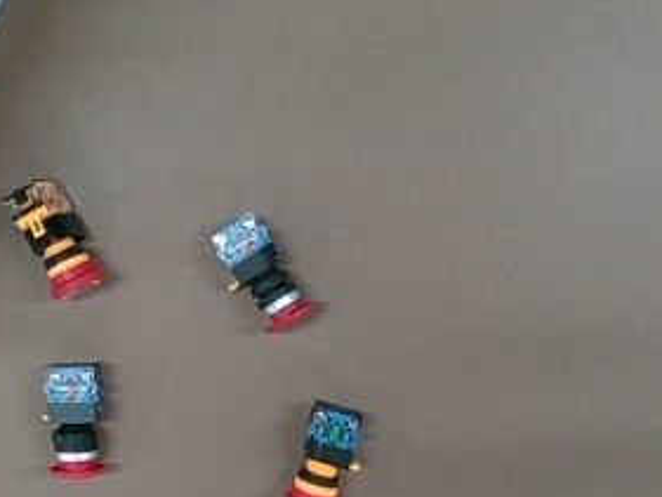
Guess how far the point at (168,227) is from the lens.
Close to 62.5 cm.
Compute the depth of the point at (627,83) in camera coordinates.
I'd estimate 64.6 cm.
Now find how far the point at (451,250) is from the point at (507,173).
About 6.5 cm.
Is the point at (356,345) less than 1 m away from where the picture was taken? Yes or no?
Yes.
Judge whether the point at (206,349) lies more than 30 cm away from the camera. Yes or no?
Yes.
